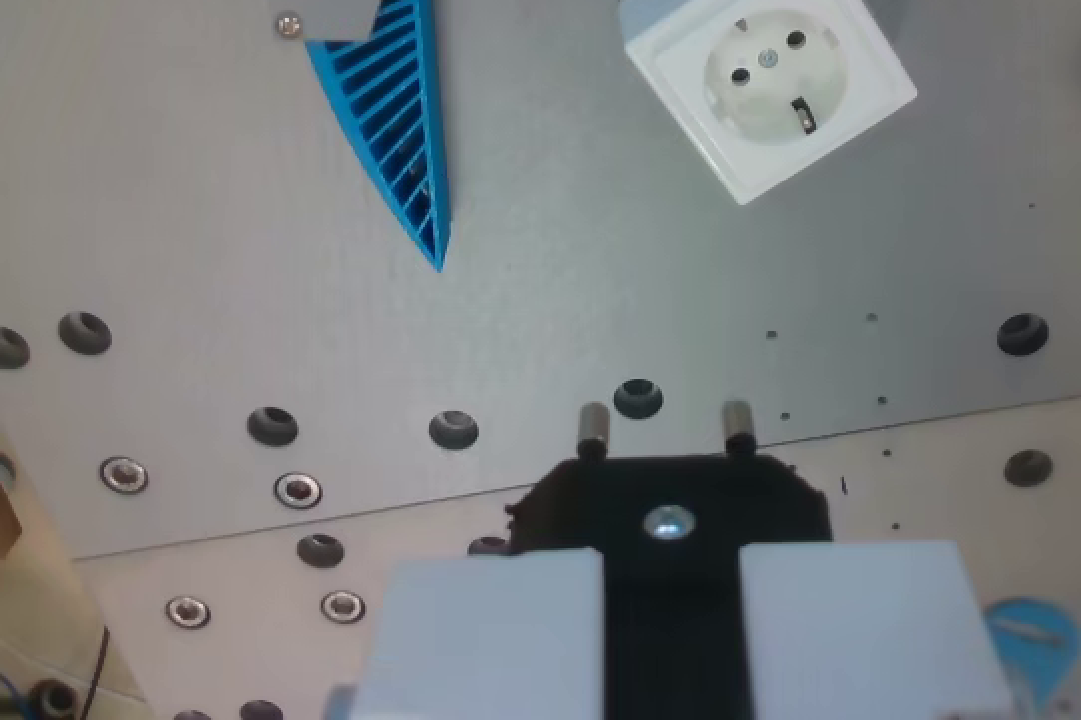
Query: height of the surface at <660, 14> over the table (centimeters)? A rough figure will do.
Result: 4 centimetres.
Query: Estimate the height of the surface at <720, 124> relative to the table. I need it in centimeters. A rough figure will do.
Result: 5 centimetres.
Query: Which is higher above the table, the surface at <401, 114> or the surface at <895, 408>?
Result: The surface at <401, 114>.
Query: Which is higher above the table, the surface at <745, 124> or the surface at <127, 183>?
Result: The surface at <745, 124>.
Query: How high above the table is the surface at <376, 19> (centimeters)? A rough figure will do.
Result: 3 centimetres.
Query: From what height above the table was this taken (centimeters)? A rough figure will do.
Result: 37 centimetres.
